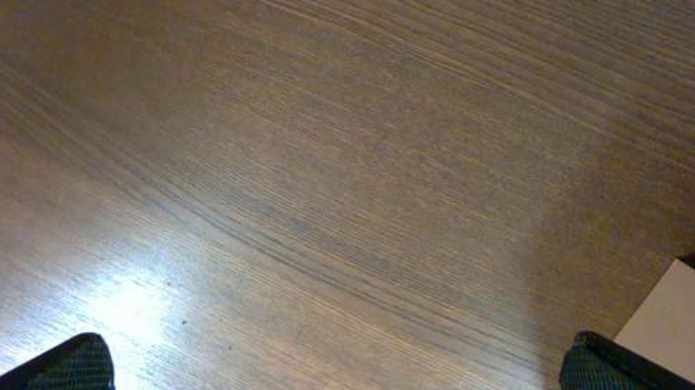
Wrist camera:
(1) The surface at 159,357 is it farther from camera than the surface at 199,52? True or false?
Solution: True.
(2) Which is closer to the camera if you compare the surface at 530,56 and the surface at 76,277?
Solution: The surface at 530,56.
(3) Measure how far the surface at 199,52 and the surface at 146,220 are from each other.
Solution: 135mm.
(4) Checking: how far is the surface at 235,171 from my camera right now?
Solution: 336mm.
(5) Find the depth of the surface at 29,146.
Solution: 374mm.
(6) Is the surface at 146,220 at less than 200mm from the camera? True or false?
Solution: False.
